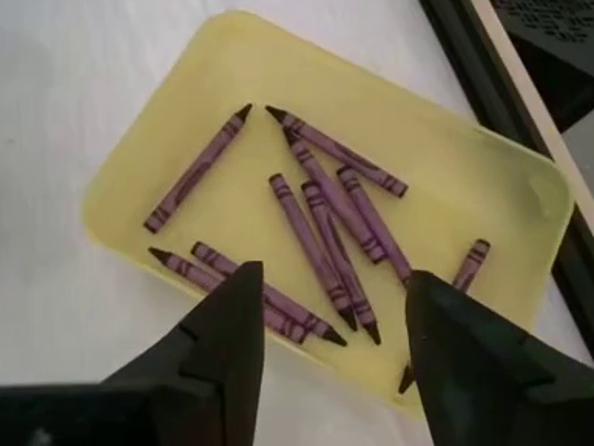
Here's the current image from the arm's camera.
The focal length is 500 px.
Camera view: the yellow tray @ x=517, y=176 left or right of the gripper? Right.
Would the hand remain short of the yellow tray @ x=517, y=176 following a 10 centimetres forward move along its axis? Yep.
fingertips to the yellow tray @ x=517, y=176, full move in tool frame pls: 11.1 centimetres right / 2.2 centimetres down / 15.9 centimetres forward.
